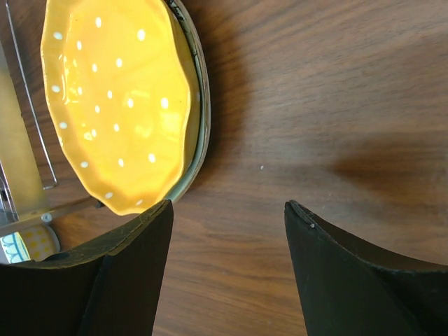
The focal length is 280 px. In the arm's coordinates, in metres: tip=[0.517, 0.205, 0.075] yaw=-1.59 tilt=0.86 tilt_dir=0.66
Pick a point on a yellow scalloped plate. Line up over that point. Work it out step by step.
Yellow scalloped plate: pixel (120, 77)
Going straight down, the gripper lands at: (274, 182)
Gap right in the image ≈ -0.126 m
Gap up in the image ≈ 0.075 m
Image right, in the arm's axes = (cos(yaw), sin(yaw)) = (cos(-1.59), sin(-1.59)) = (-0.019, -1.000)
Image up, in the arm's axes = (-sin(yaw), cos(yaw)) = (1.000, -0.019)
Move = gap right * image right + gap up * image up = -0.126 * (-0.019, -1.000) + 0.075 * (1.000, -0.019) = (0.077, 0.125) m
New position = tip + move = (0.517, 0.205) + (0.077, 0.125) = (0.594, 0.330) m
Distance to move = sqrt(0.077^2 + 0.125^2) = 0.147 m
Already lined up (within 0.02 m)? 0.147 >= 0.02, so no
